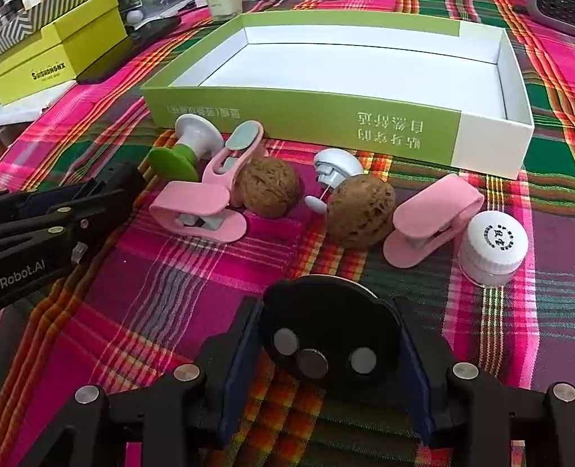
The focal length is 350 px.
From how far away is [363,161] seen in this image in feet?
0.580

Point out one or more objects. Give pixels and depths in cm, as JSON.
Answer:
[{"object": "black round disc", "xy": [330, 337], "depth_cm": 10.2}, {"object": "walnut", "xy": [361, 210], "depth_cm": 12.8}, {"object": "white jar", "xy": [493, 250], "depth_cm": 11.1}]

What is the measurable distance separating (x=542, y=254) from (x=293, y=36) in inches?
10.77

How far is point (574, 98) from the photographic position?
0.186 m

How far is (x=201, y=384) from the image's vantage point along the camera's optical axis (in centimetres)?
7.7

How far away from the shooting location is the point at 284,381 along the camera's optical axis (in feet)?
0.383

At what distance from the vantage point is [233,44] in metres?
0.287

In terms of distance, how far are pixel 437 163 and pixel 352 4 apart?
31.6 cm

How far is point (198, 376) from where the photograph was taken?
7.8cm

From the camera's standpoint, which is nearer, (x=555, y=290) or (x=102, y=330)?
(x=555, y=290)

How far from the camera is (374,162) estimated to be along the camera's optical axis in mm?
175

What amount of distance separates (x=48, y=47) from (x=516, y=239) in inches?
22.10

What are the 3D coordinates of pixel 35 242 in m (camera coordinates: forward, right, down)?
(0.105, -0.096, 0.005)

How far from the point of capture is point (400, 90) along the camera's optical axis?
0.213m

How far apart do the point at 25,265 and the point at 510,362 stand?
0.591 ft

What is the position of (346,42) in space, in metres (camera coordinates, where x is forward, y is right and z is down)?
(0.269, 0.049, -0.168)

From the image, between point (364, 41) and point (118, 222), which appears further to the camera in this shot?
point (364, 41)

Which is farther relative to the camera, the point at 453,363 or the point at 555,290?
the point at 555,290
